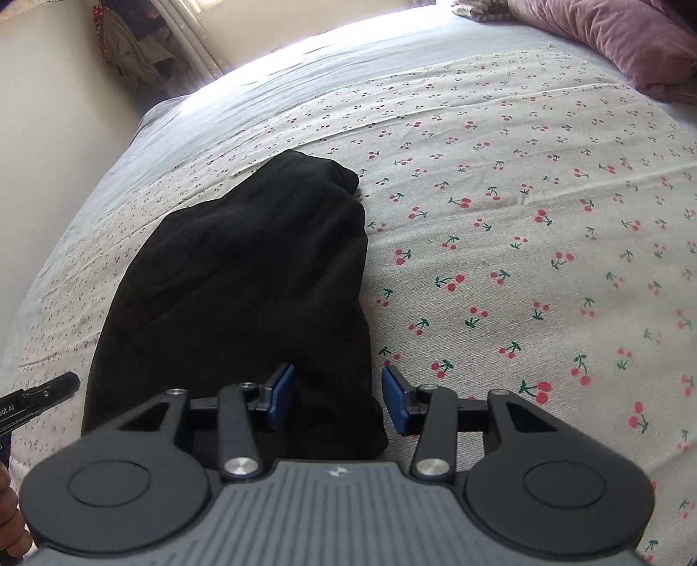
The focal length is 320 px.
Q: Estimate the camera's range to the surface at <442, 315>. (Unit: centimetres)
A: 21.9 cm
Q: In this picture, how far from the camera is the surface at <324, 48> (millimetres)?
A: 819 mm
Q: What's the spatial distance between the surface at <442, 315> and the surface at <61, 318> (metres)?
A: 0.681 m
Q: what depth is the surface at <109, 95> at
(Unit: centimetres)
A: 151.0 cm
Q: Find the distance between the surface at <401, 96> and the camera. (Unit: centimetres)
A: 42.7 cm
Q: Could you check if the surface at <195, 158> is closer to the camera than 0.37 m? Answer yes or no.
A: no
